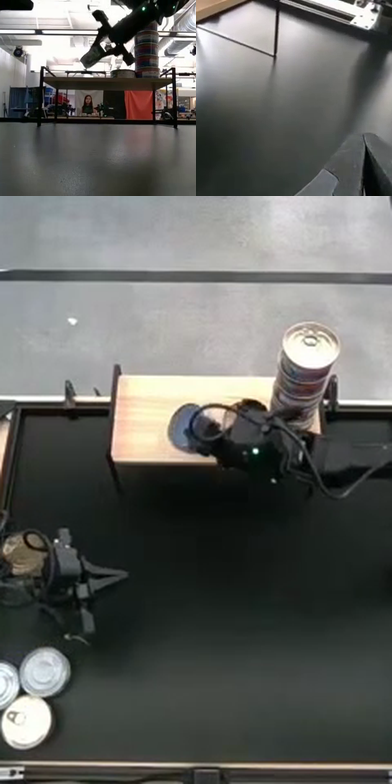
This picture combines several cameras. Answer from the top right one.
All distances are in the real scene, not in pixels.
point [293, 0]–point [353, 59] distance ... 0.304 m
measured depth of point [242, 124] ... 0.408 m
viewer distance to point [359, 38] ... 0.650 m
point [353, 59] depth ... 0.572 m
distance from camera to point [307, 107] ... 0.445 m
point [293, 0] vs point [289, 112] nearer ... Point [289, 112]
